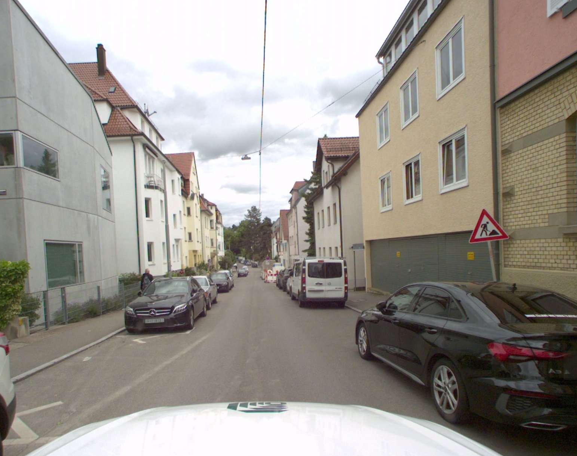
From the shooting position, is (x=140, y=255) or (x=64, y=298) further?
(x=140, y=255)

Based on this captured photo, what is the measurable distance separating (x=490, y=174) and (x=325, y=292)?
7.03m

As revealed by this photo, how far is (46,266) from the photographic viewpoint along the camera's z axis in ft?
37.5

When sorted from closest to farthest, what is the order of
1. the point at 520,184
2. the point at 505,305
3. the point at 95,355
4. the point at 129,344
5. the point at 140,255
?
1. the point at 505,305
2. the point at 95,355
3. the point at 129,344
4. the point at 520,184
5. the point at 140,255

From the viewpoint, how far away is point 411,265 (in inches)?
560

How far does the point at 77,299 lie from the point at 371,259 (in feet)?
45.2

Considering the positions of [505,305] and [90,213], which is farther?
[90,213]

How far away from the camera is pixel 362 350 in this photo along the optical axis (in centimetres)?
634

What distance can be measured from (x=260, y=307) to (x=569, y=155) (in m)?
10.4

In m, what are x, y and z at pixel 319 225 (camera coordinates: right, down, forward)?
(2.43, -0.13, 31.46)

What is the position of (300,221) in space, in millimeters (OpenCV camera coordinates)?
(1307, -689, 46689)

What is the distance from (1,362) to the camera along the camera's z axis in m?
2.33

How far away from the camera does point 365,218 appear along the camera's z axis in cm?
1896

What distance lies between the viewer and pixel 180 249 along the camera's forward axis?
3606 cm

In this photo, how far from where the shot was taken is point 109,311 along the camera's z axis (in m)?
13.8

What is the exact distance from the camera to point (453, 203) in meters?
10.9

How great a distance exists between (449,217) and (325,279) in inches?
199

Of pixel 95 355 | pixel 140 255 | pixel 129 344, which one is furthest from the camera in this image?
pixel 140 255

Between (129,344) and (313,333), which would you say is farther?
(313,333)

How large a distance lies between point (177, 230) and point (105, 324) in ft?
79.7

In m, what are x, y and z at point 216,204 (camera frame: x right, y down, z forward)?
(-13.09, -3.94, 63.77)

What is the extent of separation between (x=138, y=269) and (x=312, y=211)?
20376 millimetres

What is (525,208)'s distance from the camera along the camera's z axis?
8186mm
